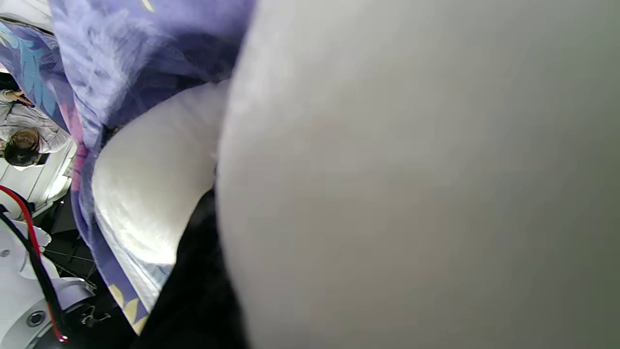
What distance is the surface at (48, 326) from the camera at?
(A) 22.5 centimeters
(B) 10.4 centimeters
A
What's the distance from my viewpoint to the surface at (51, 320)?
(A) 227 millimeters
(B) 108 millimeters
A
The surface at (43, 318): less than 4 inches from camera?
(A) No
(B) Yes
A
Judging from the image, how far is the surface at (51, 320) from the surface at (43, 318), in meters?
0.006 meters
